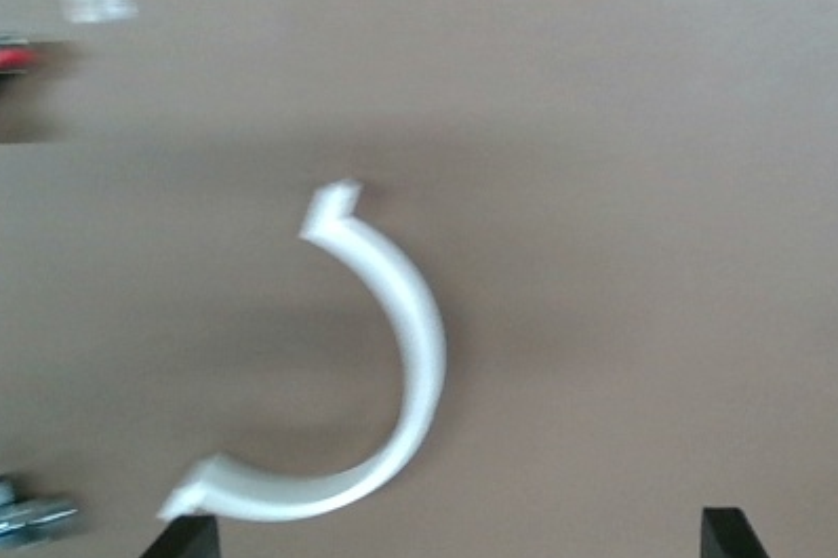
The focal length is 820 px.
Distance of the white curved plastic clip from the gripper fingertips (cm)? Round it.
~30 cm
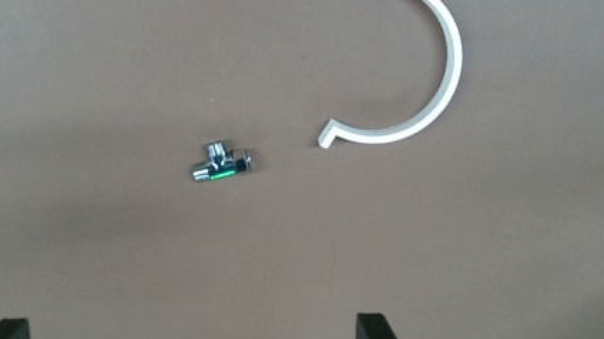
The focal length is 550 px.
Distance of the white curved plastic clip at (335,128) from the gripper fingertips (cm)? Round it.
~40 cm
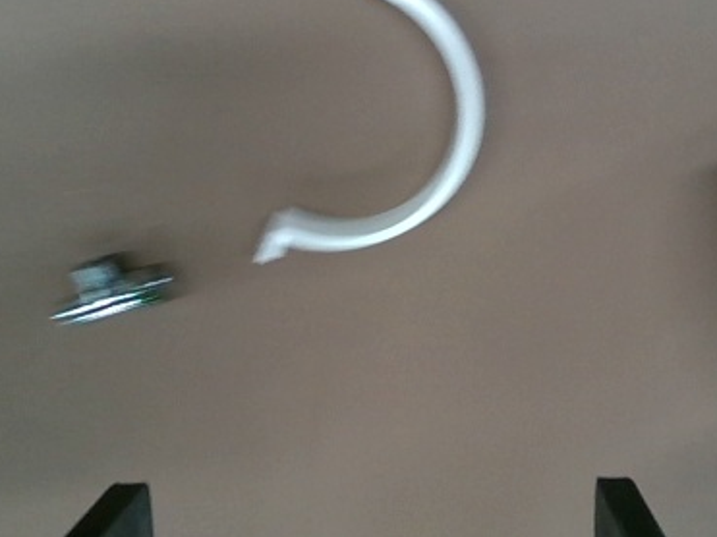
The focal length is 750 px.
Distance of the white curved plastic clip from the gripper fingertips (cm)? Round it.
~29 cm
